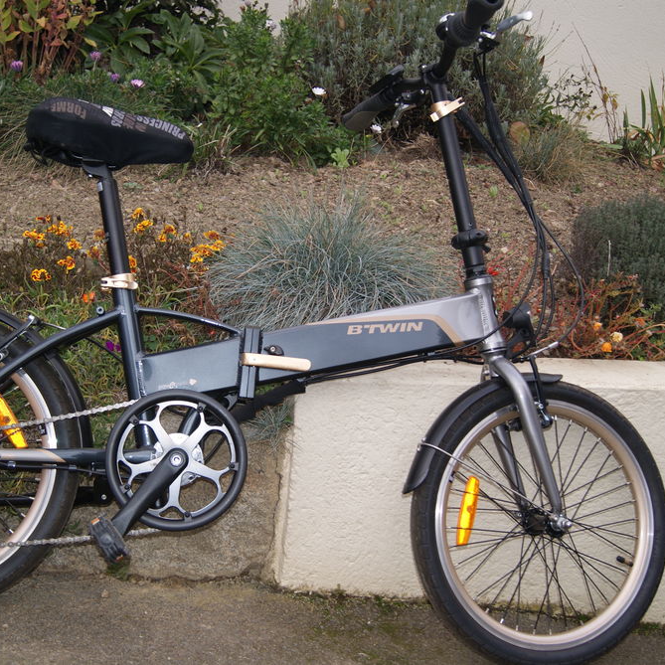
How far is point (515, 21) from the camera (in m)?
1.579
